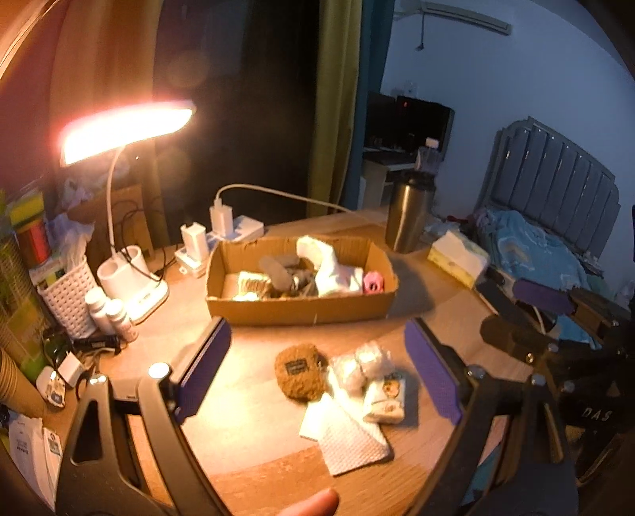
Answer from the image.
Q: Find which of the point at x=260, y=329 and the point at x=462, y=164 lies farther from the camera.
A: The point at x=462, y=164.
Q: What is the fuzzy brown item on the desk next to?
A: It is next to some white cloth-like items.
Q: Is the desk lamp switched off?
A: No, the desk lamp is glowing brightly.
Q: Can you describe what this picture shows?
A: A wooden desk in a bedroom holds a lit lamp, an open box of small items, a few soft things and a metal tumbler, with black and purple gripper jaws in the foreground and a bed behind.
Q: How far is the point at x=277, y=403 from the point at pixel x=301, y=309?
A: Around 4.9 in.
